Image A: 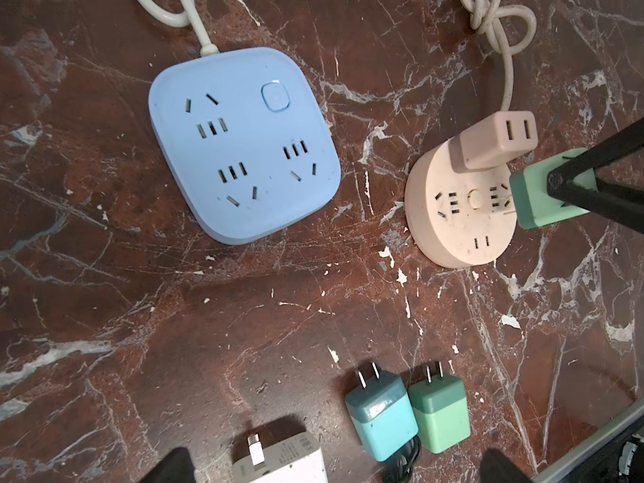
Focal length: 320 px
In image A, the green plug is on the right.
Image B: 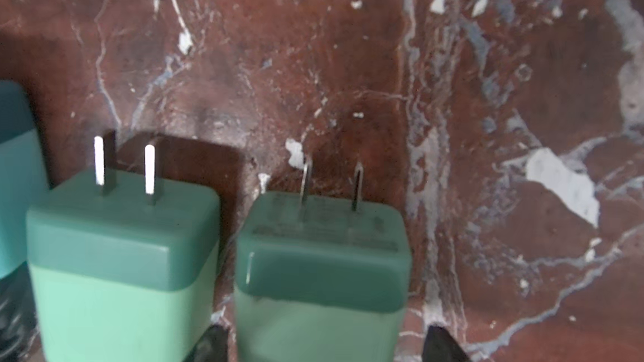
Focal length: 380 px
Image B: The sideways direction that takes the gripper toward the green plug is left.
